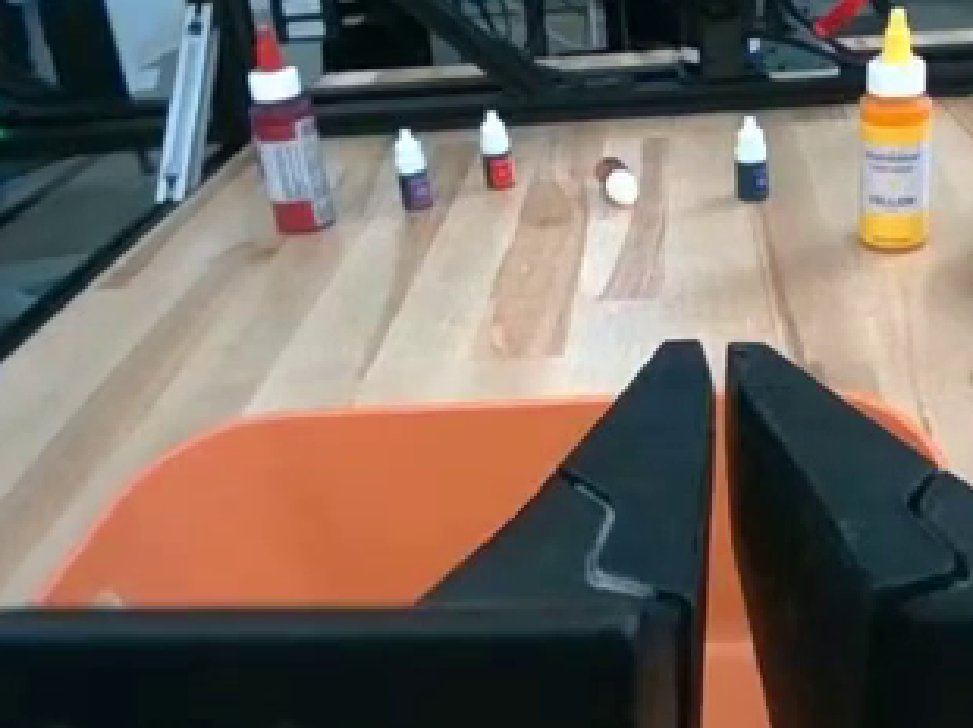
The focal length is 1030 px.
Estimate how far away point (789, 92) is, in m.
0.746
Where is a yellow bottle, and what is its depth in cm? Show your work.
Position in the image: (896, 101)
Edge pixels: (896, 10), (896, 249)
Size in pixels = 249 - 10 = 239 px
Real size ~ 11.8 cm
Distance from the camera = focal length * real size / size in pixels = 1030 * 11.8 / 239 = 50.9 cm
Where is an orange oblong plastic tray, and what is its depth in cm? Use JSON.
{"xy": [258, 522], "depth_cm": 27.8}
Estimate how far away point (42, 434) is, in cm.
42.8
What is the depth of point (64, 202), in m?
2.850
